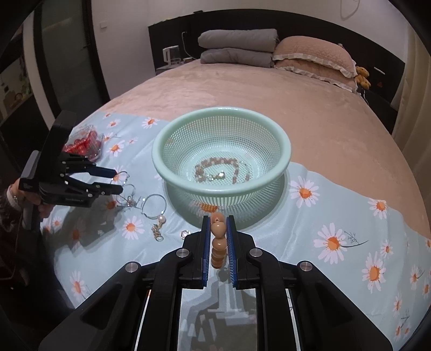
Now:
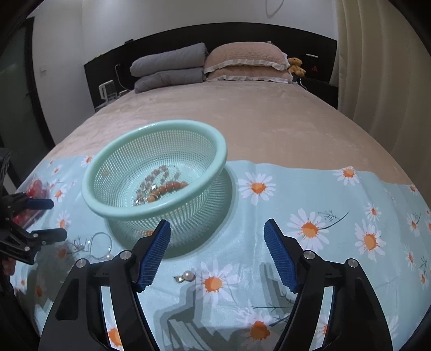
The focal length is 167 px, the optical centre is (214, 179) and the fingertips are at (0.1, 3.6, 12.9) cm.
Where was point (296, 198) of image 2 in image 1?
[332, 212]
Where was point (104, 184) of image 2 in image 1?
[168, 151]
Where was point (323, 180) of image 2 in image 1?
[358, 205]
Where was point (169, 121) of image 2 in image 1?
[241, 109]
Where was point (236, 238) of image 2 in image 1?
[276, 231]
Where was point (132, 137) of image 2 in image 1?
[203, 115]
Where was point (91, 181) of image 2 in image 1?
[161, 148]
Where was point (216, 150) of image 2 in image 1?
[282, 153]
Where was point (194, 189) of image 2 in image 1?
[256, 186]
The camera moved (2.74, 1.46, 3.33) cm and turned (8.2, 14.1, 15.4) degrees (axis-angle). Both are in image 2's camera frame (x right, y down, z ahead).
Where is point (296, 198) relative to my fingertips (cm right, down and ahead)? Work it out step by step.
In image 1: (332, 212)
Lens distortion: too large to triangulate
Depth by eye ≈ 21.5 cm
Right of the camera ≈ 11.6 cm
Down from the camera ≈ 2.6 cm
From the fingertips = (right, down, depth) - fingertips = (11.6, 2.6, 21.5) - (0.1, 3.6, 12.9) = (11.5, -1.0, 8.6) cm
Would closing now pinch that exact spot? no
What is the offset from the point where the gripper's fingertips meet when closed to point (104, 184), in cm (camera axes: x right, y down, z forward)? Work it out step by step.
In image 1: (168, 151)
Lens distortion: too large to triangulate
Depth by eye ≈ 21.7 cm
Right of the camera ≈ -17.2 cm
Down from the camera ≈ 0.8 cm
From the fingertips = (right, down, depth) - fingertips = (-17.2, 0.8, 21.7) - (0.1, 3.6, 12.9) = (-17.3, -2.8, 8.8) cm
Would closing now pinch that exact spot? no
